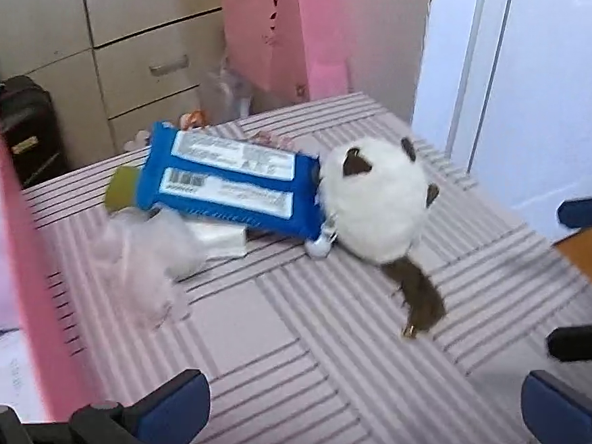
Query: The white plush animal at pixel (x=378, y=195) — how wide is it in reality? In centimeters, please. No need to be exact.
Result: 7cm or so.
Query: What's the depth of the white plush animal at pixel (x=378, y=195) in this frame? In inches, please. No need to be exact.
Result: I'd say 13in.
